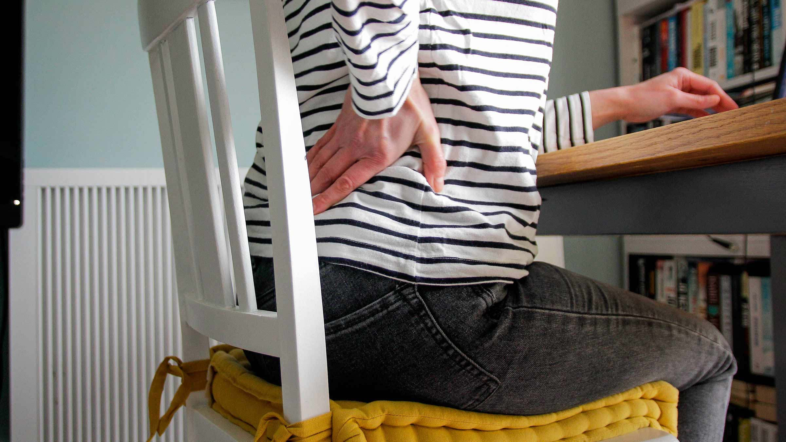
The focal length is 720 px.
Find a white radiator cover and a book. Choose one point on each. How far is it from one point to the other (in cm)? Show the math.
White radiator cover: at (100, 306), depth ≈ 150.5 cm
Book: at (742, 324), depth ≈ 161.2 cm
Gap in the image plane ≈ 139.9 cm
Depth gap = 161.2 - 150.5 = 10.7 cm
Distance = sqrt(gap in the image plane^2 + depth gap^2) = sqrt(139.9^2 + 10.7^2) = 140.3 cm
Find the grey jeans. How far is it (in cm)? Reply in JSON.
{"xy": [510, 344], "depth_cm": 63.6}
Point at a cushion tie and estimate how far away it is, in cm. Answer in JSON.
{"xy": [182, 392], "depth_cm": 82.4}
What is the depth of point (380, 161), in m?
0.660
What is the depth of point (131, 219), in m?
1.526
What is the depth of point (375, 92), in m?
0.610
